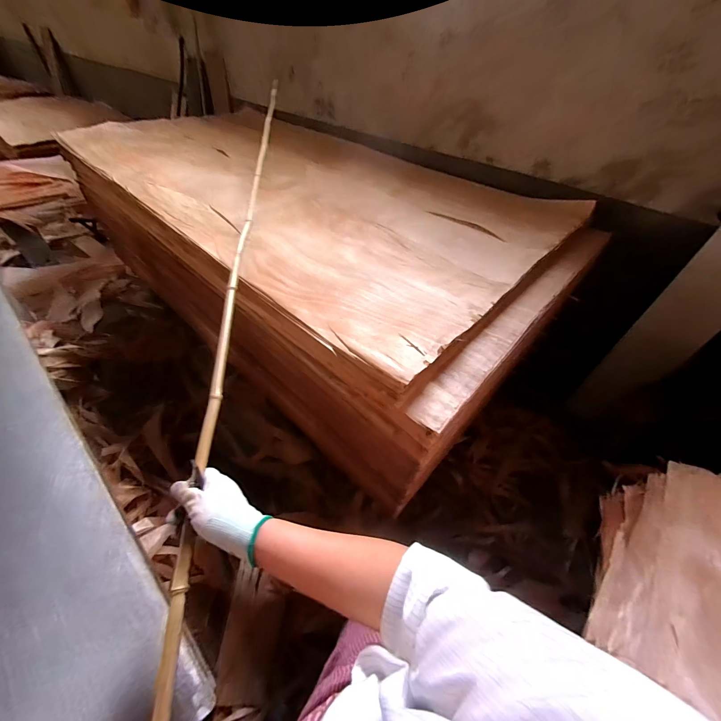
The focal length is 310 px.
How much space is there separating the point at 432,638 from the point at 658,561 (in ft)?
2.557

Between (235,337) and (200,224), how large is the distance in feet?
1.439

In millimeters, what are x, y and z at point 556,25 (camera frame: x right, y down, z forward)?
(813, -1390, 1285)

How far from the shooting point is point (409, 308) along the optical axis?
827mm

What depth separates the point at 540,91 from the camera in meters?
1.352

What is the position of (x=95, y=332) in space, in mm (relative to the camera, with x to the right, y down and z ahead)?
(-1819, -195, 2128)

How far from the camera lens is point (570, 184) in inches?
58.20

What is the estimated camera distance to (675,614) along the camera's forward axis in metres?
0.584

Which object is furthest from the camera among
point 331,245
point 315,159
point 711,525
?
point 315,159

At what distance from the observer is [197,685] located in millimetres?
455

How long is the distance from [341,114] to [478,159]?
3.553 ft

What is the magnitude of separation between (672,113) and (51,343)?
3205mm

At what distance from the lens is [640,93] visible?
1217 millimetres

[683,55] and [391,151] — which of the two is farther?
[391,151]

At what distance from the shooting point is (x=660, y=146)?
1227 millimetres

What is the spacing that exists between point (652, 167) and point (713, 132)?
179mm

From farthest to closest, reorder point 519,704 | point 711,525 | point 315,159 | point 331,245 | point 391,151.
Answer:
point 391,151, point 315,159, point 331,245, point 711,525, point 519,704

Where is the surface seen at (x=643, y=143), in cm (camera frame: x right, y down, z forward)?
(115.2, -88.3, 126.3)

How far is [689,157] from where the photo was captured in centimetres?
117.5

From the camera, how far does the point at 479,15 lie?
1.446 m

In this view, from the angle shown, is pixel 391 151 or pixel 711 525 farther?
pixel 391 151

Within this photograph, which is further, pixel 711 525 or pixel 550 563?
pixel 550 563

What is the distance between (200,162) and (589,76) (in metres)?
1.806
